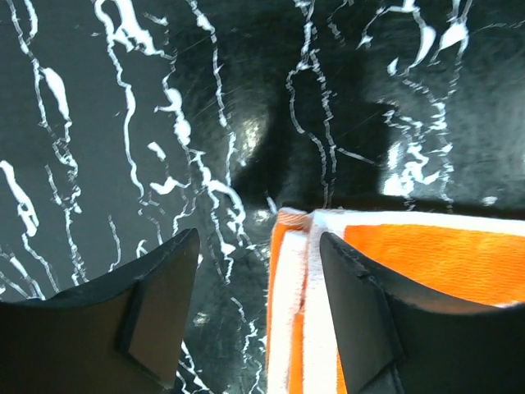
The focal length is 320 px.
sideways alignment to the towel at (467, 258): right 97 millimeters
